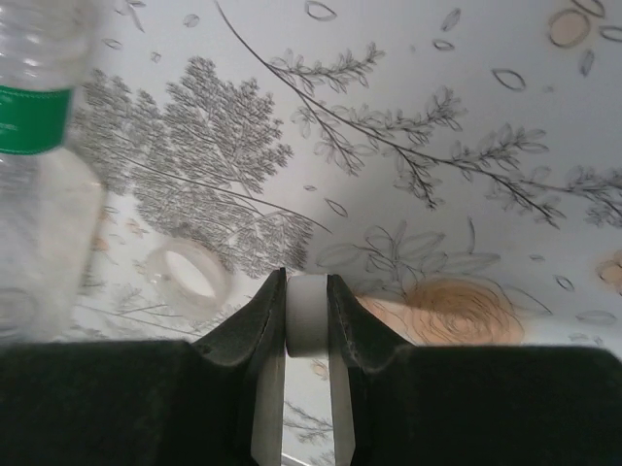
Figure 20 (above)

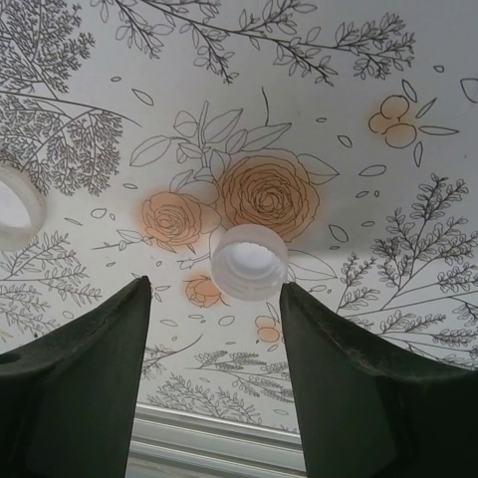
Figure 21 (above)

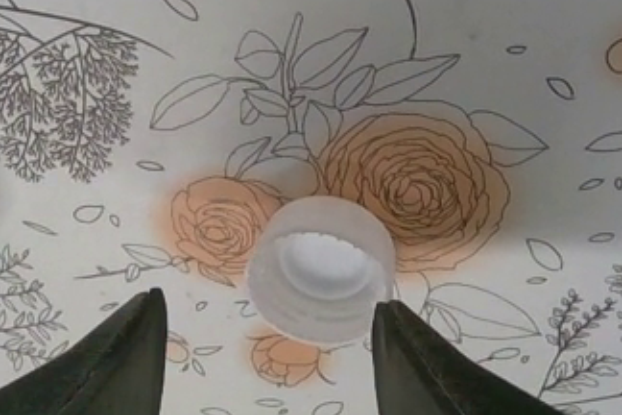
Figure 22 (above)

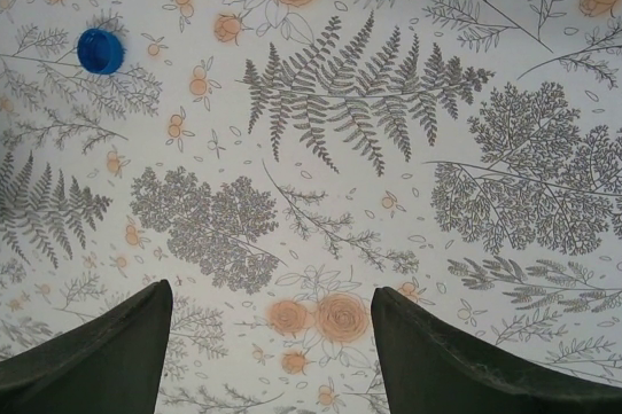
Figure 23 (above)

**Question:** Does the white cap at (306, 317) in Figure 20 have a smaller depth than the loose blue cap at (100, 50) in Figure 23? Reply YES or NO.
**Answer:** YES

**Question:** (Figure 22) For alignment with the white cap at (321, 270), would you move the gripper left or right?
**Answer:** right

